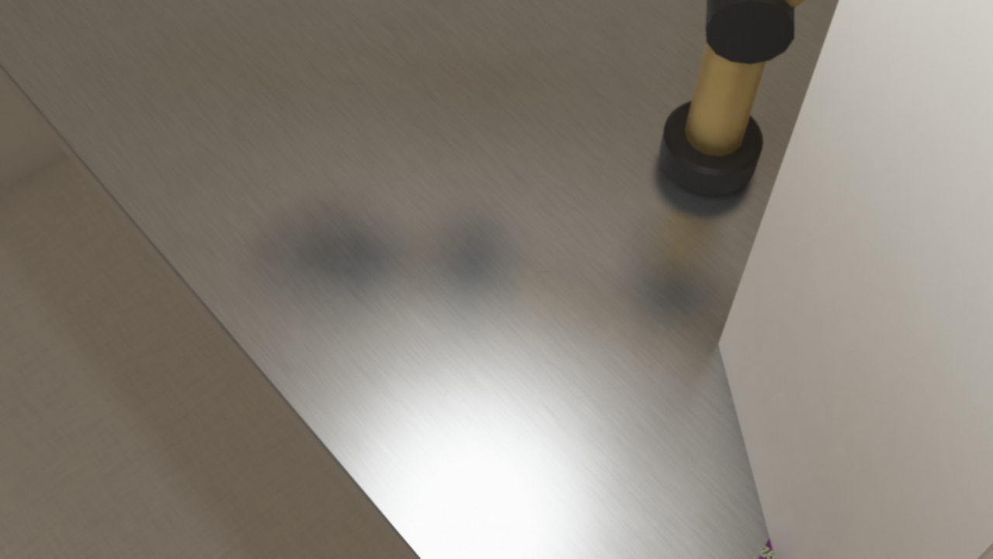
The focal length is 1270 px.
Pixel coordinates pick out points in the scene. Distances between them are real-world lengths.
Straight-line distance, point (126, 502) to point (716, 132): 122.0 cm.
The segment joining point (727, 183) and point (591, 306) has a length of 16.6 cm.
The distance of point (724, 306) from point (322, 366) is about 33.0 cm.
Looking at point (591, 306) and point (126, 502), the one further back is point (126, 502).
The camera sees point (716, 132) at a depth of 105.6 cm.
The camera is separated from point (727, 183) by 108.6 cm.
